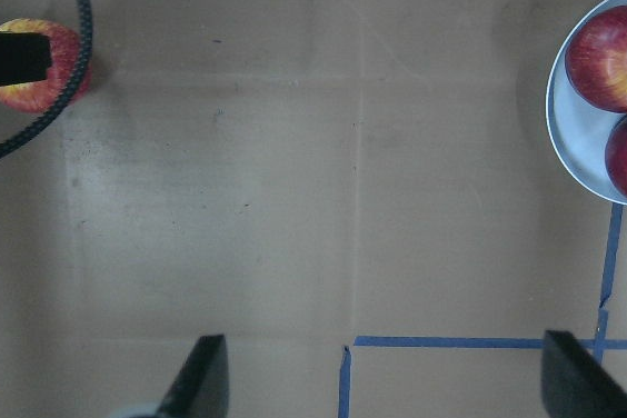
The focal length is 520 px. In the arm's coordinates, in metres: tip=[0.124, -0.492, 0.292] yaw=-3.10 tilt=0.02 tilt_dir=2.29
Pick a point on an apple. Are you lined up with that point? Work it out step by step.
Apple: at (626, 53)
Spot straight below the gripper: (355, 186)
Offset right in the image ≈ 0.190 m
Offset up in the image ≈ 0.103 m
Image right, in the arm's axes = (cos(yaw), sin(yaw)) = (cos(-3.10), sin(-3.10)) = (-0.999, -0.042)
Image up, in the arm's axes = (-sin(yaw), cos(yaw)) = (0.042, -0.999)
Move = offset right × image right + offset up × image up = 0.190 × (-0.999, -0.042) + 0.103 × (0.042, -0.999) = (-0.185, -0.111) m
New position = tip + move = (0.124, -0.492) + (-0.185, -0.111) = (-0.061, -0.603) m
Distance to move = √((-0.185)² + (-0.111)²) = 0.216 m
Lined up (within 0.02 m)? 0.216 ≥ 0.02, so no
